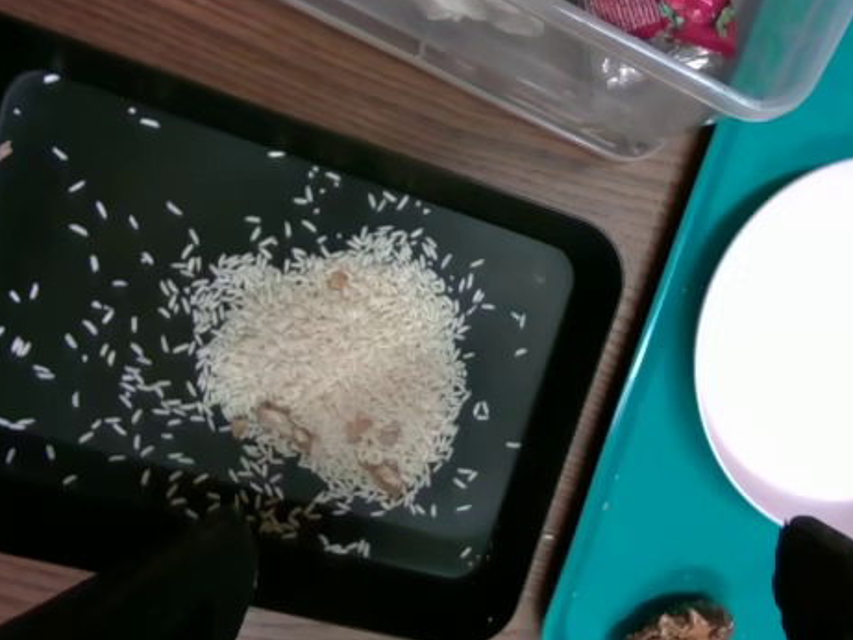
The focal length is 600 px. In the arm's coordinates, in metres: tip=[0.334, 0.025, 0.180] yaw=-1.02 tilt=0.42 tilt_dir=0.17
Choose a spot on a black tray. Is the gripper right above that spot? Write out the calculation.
Black tray: pixel (407, 592)
Going straight down, the gripper lands at: (450, 374)
Offset right in the picture: about -0.020 m
Offset up in the picture: about -0.099 m
Picture right, in the arm's axes = (cos(yaw), sin(yaw)) = (cos(-1.02), sin(-1.02)) = (0.523, -0.852)
Picture up, in the arm's axes = (-sin(yaw), cos(yaw)) = (0.852, 0.523)
Move = offset right * picture right + offset up * picture up = -0.020 * (0.523, -0.852) + (-0.099) * (0.852, 0.523) = (-0.095, -0.035) m
Goal = tip + move = (0.334, 0.025) + (-0.095, -0.035) = (0.239, -0.010) m
Length of the move = sqrt((-0.095)^2 + (-0.035)^2) = 0.101 m
Lined up (within 0.02 m)? 0.101 >= 0.02, so no
